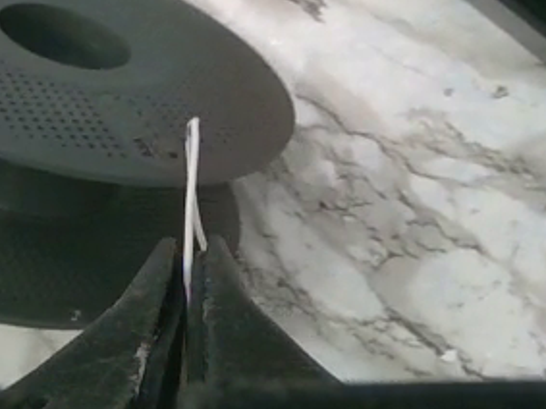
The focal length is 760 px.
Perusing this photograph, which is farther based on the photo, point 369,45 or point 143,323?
point 369,45

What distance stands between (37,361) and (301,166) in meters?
0.167

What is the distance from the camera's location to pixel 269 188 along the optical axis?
39.1cm

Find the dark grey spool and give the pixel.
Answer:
(31, 54)

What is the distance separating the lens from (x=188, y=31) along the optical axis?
34.6 cm

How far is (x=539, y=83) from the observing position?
0.384 m

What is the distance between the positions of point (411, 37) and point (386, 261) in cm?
12.2

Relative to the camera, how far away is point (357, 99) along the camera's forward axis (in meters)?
0.397

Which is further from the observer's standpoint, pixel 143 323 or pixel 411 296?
pixel 411 296

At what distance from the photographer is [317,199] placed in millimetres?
385

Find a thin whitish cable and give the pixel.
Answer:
[191,174]

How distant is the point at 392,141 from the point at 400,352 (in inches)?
4.10

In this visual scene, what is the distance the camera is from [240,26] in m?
0.421

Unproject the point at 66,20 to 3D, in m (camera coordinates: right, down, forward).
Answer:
(-0.090, -0.080, 0.319)

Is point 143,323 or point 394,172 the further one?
point 394,172

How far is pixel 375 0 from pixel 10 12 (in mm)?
201

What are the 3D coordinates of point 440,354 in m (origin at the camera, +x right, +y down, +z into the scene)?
(0.076, 0.068, 0.354)

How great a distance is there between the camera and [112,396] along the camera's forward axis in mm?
75

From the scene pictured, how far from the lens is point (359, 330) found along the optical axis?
363 millimetres
